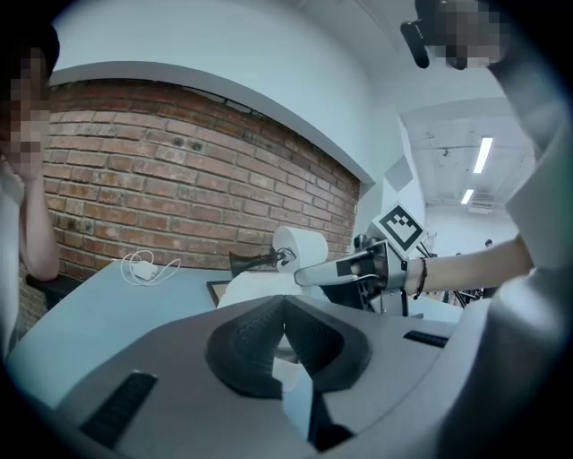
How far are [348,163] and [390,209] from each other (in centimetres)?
70.0

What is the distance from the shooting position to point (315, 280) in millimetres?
167

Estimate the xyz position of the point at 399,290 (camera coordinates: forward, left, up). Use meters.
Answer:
(0.130, -0.145, -0.076)

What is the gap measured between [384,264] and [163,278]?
0.50 metres

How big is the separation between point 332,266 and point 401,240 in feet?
0.31

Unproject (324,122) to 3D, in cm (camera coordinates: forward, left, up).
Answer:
(52.0, -19.0, 49.9)

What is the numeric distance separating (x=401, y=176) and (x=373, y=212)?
0.41 meters

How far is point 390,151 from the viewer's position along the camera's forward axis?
72.9 centimetres

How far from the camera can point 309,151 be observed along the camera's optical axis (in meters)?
0.66

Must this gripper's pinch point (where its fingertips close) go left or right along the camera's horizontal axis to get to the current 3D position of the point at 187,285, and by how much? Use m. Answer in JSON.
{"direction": "left", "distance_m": 0.273}

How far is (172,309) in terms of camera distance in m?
0.21

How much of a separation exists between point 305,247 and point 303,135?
1.701 ft

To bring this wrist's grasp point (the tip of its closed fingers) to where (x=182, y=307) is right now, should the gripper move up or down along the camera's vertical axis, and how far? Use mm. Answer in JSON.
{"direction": "down", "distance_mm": 113}

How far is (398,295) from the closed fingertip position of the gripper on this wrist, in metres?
0.14

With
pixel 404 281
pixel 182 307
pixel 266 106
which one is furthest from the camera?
pixel 266 106

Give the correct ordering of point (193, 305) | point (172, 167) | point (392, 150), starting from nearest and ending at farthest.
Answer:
point (193, 305), point (172, 167), point (392, 150)

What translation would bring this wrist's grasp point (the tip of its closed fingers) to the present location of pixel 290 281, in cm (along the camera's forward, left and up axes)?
(6.9, -0.1, -1.7)

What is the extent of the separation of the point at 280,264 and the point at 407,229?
48.3cm

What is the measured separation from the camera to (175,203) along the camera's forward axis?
38.0 centimetres

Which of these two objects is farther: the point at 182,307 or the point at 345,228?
the point at 345,228

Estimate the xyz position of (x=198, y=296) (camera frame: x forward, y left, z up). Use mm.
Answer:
(284, 212, -166)

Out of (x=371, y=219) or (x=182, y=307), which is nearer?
(x=182, y=307)

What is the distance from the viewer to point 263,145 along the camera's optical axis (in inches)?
20.57

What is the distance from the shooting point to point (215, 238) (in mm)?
464

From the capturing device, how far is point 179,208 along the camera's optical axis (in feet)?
1.27

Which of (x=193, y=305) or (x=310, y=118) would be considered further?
(x=310, y=118)

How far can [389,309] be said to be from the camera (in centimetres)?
12.9
